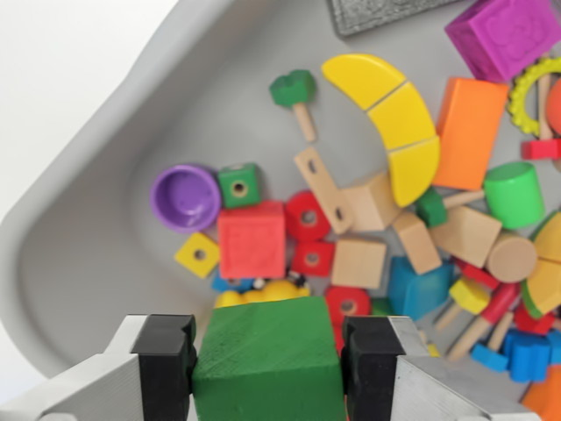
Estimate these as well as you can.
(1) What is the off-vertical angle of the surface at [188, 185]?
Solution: 77 degrees.
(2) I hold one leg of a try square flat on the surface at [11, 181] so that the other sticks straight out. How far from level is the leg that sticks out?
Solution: 90 degrees.
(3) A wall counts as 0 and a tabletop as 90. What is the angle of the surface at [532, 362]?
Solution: 88 degrees.
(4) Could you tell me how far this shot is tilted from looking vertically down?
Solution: 16 degrees.
